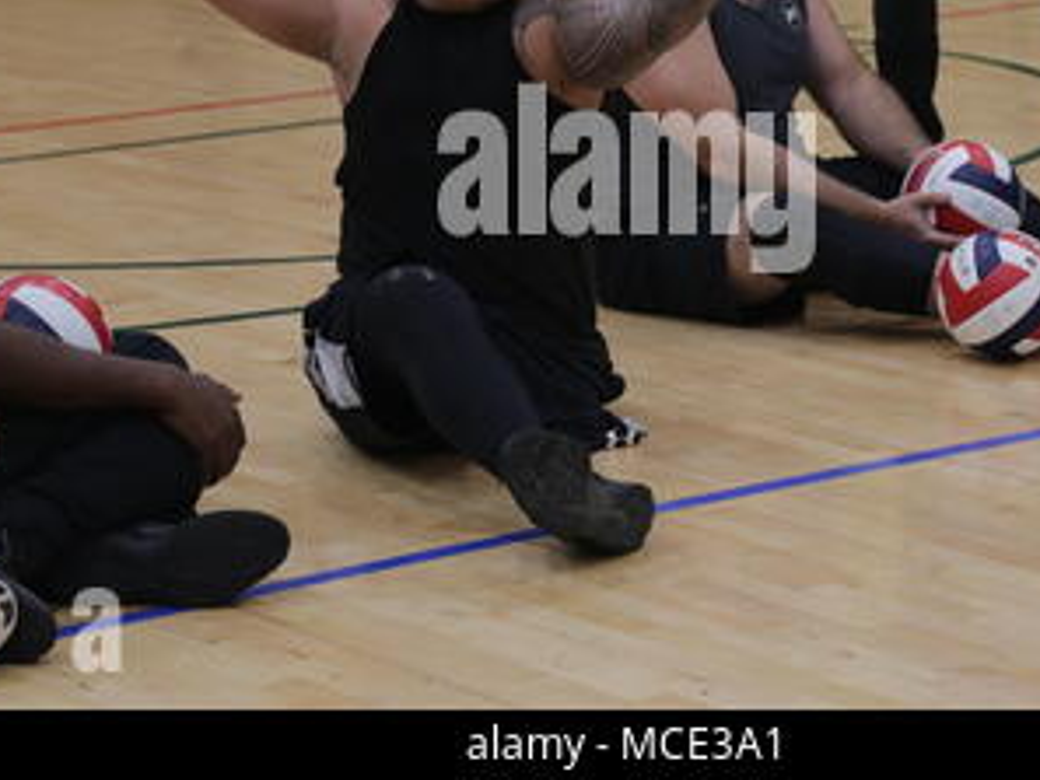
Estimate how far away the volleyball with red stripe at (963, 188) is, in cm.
977.9
